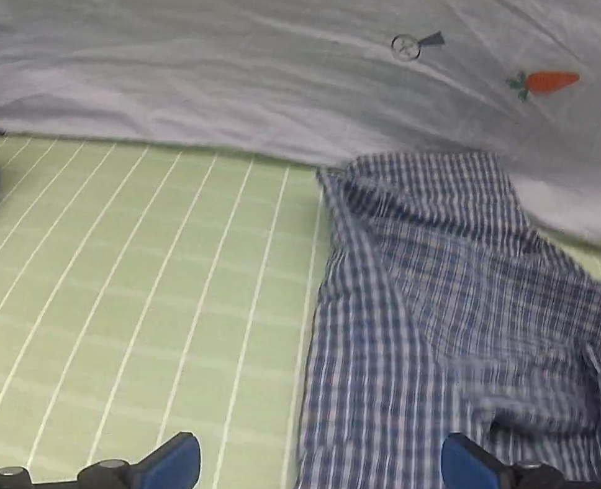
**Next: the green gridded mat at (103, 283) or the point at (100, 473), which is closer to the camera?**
point at (100, 473)

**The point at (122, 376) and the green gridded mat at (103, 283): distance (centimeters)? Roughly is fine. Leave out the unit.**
8

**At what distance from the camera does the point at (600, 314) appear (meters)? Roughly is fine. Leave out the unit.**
0.35

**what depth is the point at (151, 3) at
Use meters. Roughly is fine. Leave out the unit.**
0.43

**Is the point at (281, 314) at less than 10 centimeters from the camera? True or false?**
False.

